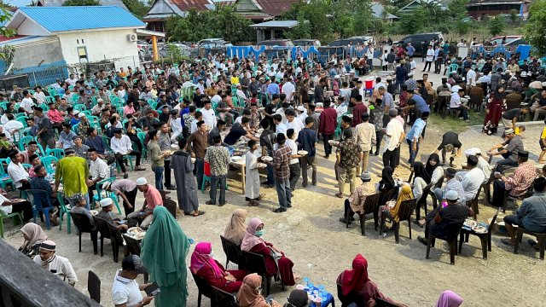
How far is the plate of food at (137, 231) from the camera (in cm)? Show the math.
Opposite edges: (127, 230), (145, 232)
Real size ~ 30.2 cm
Size in pixels = sqrt((145 - 127)**2 + (232 - 230)**2) = 18 px
Focal length ~ 430 px
Distance from the camera = focal length * real size / size in pixels = 430 * 30.2 / 18 = 721.4 cm
